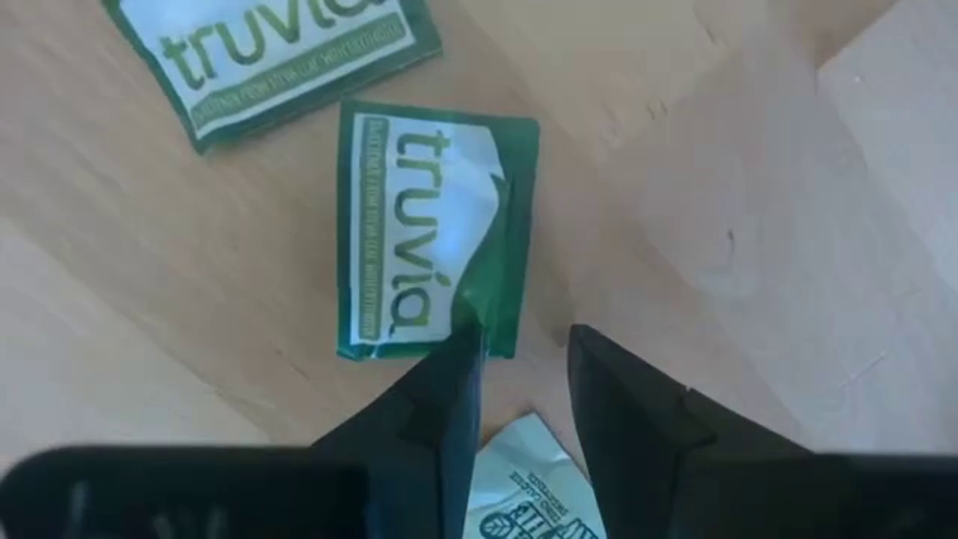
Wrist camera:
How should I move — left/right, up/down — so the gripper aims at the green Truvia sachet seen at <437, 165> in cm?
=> Move the gripper 1.8 cm to the left and 4.1 cm up.
